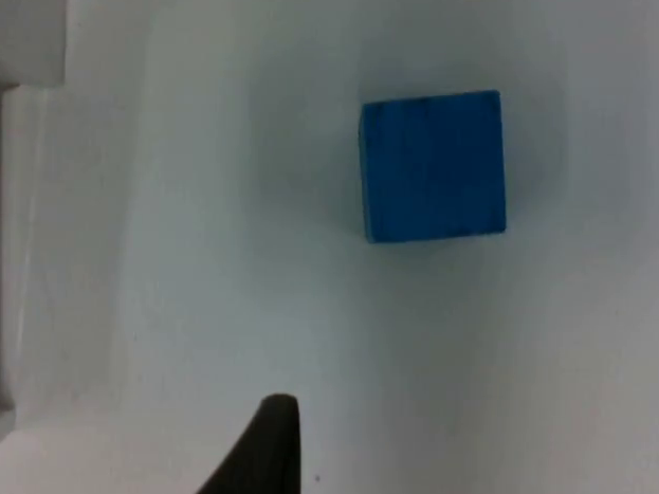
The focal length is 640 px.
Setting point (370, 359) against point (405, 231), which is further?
point (370, 359)

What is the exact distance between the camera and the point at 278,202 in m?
0.282

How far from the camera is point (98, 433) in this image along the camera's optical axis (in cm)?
28.4

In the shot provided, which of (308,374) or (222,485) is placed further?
(308,374)

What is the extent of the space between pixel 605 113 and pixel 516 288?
83mm

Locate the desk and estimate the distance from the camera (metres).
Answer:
(561, 364), 0.280 metres

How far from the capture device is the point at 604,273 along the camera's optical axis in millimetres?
279

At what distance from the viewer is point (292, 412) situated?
10.7 cm

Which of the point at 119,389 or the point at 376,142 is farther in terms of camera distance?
the point at 119,389

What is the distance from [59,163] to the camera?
11.20 inches

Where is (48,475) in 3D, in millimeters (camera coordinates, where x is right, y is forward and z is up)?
(-124, 285, -101)

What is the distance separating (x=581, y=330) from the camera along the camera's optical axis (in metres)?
0.279

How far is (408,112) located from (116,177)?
133mm

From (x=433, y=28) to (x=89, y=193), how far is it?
16.5 centimetres

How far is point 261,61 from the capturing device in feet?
0.927

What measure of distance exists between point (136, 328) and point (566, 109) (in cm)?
20.8

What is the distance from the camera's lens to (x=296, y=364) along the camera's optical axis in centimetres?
28.2

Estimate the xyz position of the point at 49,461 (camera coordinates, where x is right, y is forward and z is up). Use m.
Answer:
(-0.124, 0.285, -0.095)
